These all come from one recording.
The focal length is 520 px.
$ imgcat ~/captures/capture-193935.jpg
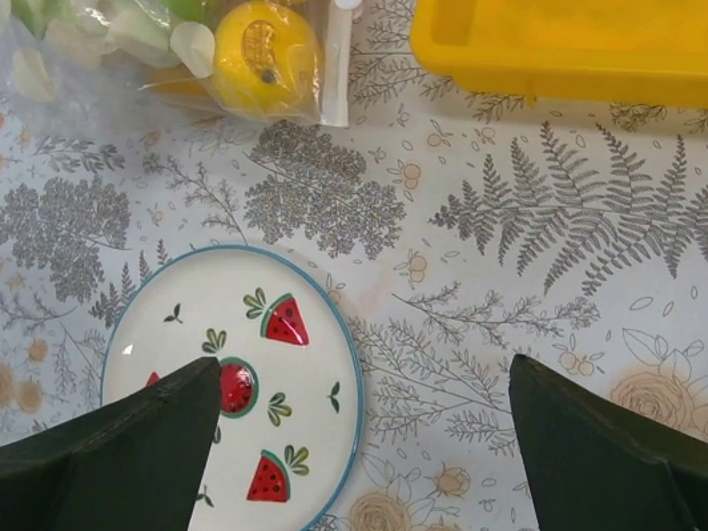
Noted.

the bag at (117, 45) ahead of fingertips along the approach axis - 213 mm
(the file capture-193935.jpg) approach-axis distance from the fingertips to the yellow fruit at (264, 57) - 194 mm
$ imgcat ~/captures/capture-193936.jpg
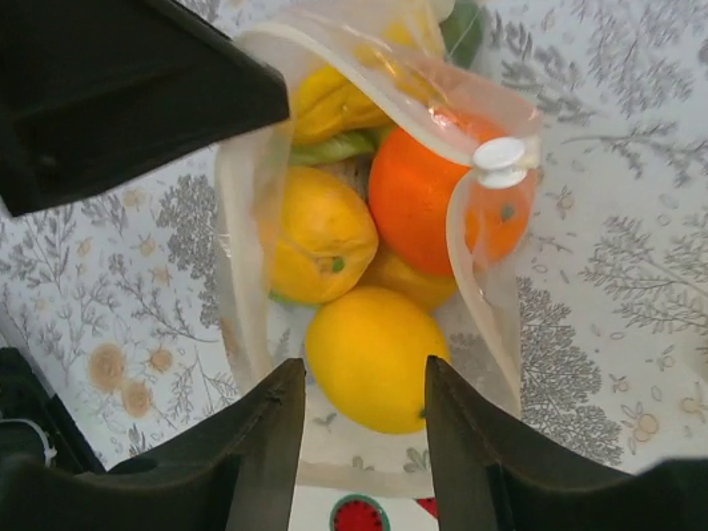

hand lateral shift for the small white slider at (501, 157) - Right: 41 mm
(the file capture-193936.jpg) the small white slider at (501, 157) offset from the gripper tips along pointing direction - 54 mm
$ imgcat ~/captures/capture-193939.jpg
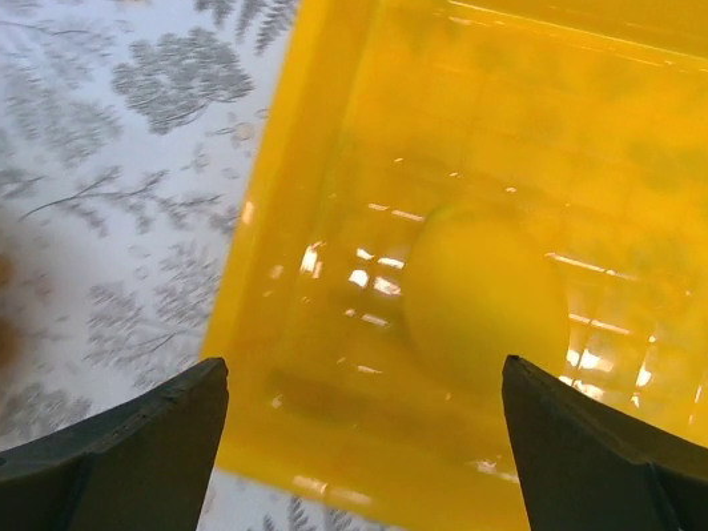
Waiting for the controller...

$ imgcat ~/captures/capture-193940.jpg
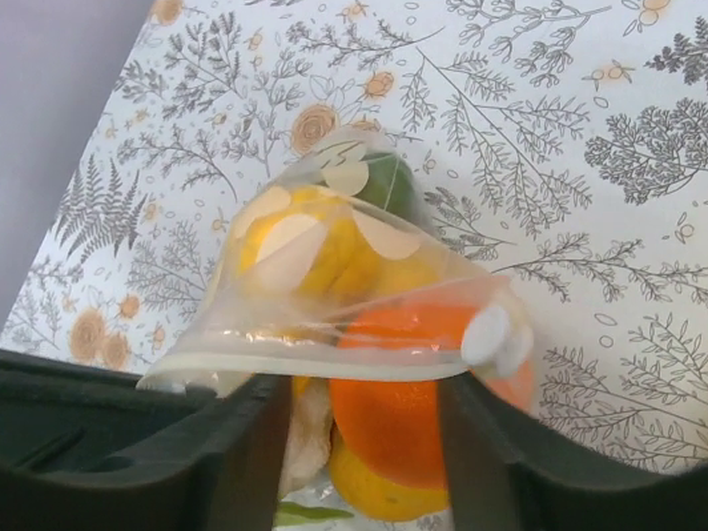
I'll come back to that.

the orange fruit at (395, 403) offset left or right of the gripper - Right: 10 mm
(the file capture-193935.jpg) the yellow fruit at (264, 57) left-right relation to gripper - Left
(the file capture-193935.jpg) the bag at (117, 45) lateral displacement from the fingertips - Left: 140 mm
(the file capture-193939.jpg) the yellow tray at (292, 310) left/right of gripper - Left
